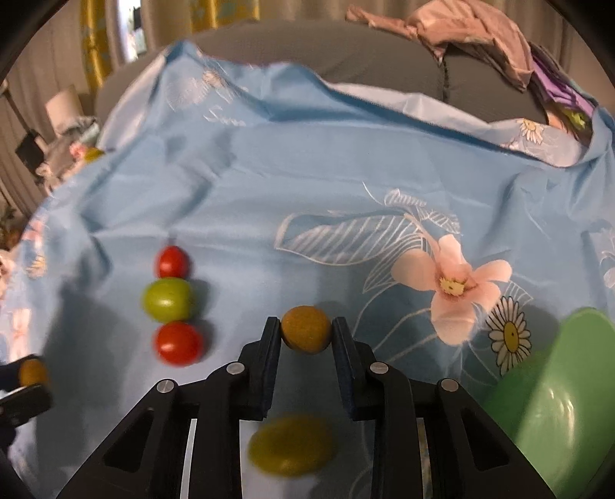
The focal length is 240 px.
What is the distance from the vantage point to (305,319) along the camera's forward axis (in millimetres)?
111

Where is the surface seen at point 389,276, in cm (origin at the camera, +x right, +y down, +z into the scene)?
(5.0, 0.8, 13.7)

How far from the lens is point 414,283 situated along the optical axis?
12.7cm

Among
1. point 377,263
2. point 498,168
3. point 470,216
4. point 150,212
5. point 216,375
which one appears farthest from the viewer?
point 498,168

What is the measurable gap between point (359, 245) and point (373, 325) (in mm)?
54

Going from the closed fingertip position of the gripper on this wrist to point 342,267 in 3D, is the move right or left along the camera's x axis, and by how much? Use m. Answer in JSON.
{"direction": "right", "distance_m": 0.023}

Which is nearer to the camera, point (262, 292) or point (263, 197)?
point (262, 292)

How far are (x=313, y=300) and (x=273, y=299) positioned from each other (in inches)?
1.06

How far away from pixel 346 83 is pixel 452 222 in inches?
11.17

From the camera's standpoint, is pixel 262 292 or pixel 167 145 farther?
pixel 167 145

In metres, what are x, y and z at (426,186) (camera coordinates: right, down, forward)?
(0.128, -0.082, 0.220)

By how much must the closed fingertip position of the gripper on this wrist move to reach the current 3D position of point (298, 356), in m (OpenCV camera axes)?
(-0.006, 0.020, 0.007)

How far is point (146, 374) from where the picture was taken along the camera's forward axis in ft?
0.40

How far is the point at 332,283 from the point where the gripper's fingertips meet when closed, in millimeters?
38

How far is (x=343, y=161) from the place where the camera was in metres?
0.25

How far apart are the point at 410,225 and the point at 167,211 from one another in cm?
19.1

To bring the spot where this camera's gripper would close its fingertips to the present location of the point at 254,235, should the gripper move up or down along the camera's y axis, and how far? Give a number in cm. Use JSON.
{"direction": "up", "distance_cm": 5.5}

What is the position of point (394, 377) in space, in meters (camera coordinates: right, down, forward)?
(0.030, 0.039, 0.070)

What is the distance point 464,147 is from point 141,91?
0.59m

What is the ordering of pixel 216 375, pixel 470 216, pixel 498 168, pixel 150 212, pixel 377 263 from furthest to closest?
pixel 498 168 → pixel 470 216 → pixel 150 212 → pixel 377 263 → pixel 216 375

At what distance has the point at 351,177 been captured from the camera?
0.757 ft

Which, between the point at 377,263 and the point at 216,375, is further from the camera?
the point at 377,263

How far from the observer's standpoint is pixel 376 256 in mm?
150

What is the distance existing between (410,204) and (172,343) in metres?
0.22

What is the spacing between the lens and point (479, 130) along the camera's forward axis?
26.1cm

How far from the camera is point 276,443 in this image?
8.4cm

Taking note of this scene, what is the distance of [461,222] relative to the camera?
0.19 m
